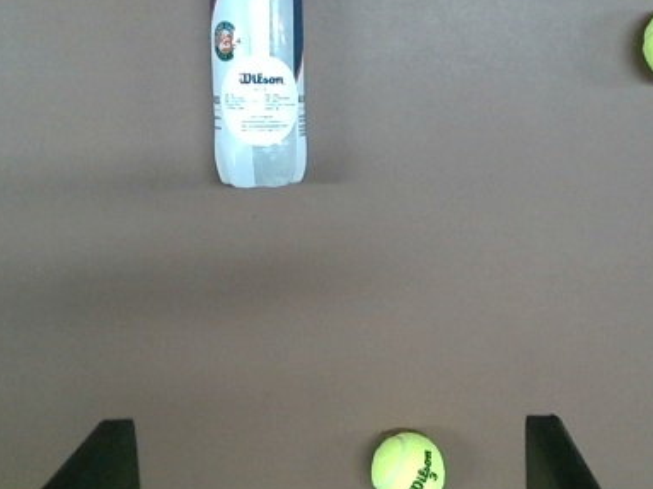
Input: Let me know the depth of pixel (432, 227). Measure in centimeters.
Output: 60.0cm.
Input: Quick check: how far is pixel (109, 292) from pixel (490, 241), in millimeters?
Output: 354mm.
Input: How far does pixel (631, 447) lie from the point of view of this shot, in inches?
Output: 25.5in.
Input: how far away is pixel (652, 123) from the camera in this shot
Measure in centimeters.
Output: 56.6cm.
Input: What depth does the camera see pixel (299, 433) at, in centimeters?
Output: 65.8cm.
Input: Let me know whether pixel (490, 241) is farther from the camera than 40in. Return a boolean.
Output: False
